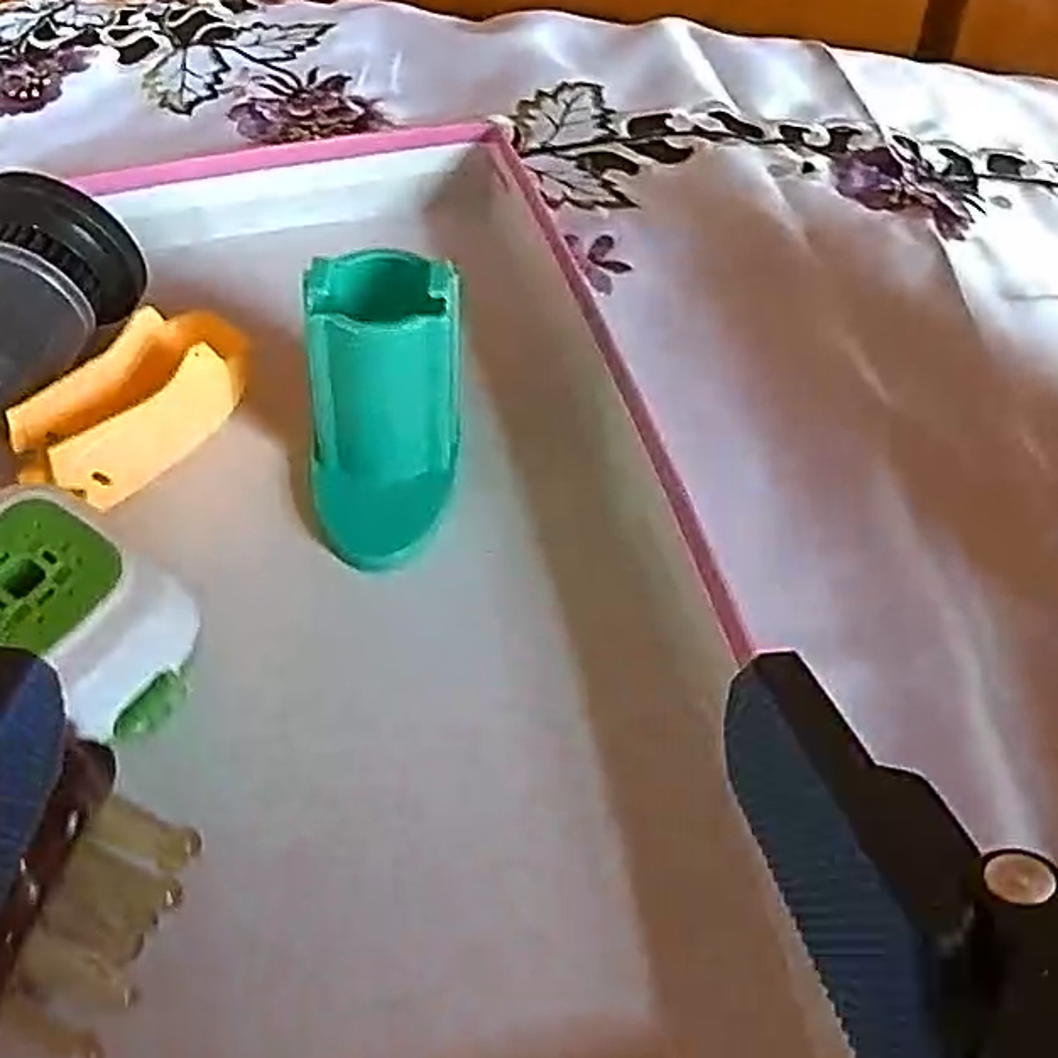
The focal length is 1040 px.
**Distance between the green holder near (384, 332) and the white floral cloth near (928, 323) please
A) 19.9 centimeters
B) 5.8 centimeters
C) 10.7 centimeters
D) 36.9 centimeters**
A

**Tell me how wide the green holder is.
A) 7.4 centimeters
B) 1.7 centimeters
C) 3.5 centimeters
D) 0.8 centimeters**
C

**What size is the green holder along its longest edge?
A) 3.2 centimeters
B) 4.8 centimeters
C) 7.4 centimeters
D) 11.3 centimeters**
C

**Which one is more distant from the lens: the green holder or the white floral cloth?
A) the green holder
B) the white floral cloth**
B

